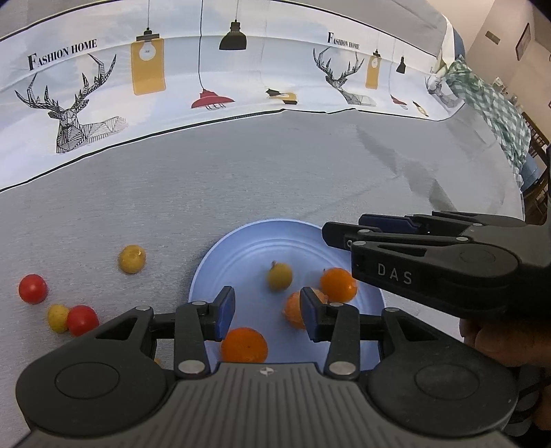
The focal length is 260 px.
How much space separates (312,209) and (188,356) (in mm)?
289

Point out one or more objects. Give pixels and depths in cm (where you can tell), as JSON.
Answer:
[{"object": "red cherry tomato", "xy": [33, 289]}, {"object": "blue plate", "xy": [240, 248], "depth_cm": 26.1}, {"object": "lone yellow fruit", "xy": [132, 259], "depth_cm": 22.0}, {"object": "grey tablecloth", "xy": [240, 179], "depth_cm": 33.0}, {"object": "small yellow fruit", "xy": [280, 276], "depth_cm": 25.6}]

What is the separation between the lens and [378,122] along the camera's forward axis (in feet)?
1.786

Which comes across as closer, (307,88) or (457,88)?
(307,88)

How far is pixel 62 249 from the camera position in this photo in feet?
0.702

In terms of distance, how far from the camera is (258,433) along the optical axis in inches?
1.56

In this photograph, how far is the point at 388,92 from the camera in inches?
27.54

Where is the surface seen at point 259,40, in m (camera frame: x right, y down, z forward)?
(-0.021, -0.393, 0.422)

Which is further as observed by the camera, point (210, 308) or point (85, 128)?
point (85, 128)

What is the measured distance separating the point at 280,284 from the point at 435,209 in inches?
14.25

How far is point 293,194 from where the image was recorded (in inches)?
13.38

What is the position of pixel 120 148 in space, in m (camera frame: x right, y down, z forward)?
(-0.211, -0.118, 0.304)

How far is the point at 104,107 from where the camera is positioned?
33.3 cm

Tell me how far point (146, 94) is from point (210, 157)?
0.202 m

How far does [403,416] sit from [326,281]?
0.729 ft

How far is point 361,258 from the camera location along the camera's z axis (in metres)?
0.127

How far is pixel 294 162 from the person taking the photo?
1.231 ft

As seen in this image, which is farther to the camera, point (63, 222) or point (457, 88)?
point (457, 88)
